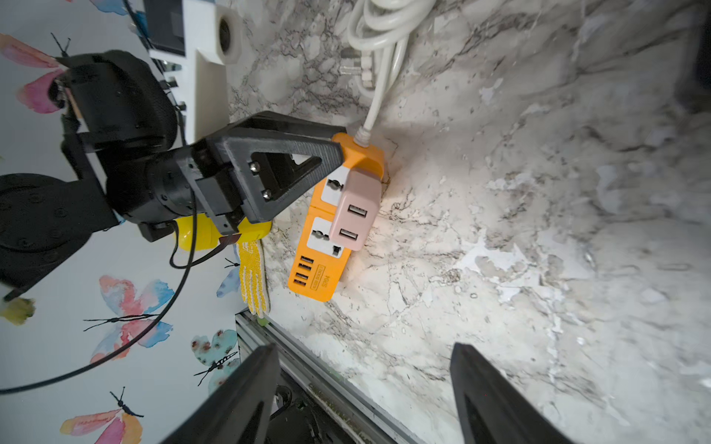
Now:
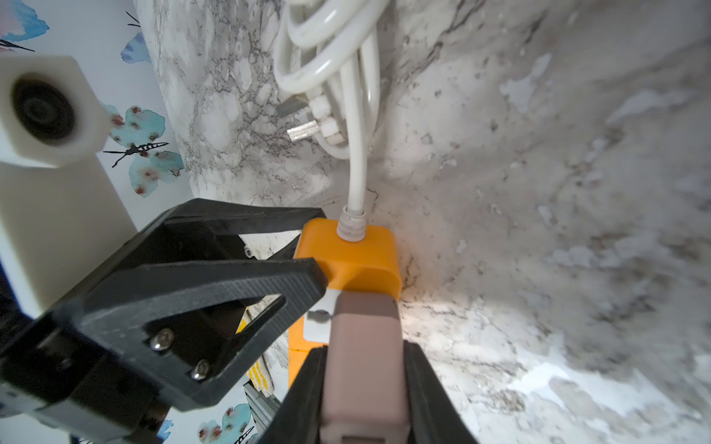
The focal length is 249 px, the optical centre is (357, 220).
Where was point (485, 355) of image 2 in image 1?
[444, 248]
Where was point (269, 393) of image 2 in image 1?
[265, 313]
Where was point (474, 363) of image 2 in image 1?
[436, 255]
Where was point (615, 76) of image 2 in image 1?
[526, 94]
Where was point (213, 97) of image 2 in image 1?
[277, 58]
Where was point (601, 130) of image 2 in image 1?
[518, 119]
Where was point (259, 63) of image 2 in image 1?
[328, 42]
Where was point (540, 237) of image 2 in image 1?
[484, 173]
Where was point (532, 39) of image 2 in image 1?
[497, 68]
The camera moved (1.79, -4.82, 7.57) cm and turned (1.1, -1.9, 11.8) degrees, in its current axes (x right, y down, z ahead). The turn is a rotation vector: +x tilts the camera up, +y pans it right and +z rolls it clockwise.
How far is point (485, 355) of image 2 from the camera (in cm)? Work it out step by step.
In image 1: (444, 248)
Lens distortion: small, but non-square pixels can throw off triangulation
Depth by eye ≈ 11.3 cm
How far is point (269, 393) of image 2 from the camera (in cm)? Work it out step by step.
In image 1: (265, 313)
Lens distortion: small, but non-square pixels can throw off triangulation
Depth by eye ≈ 36.8 cm
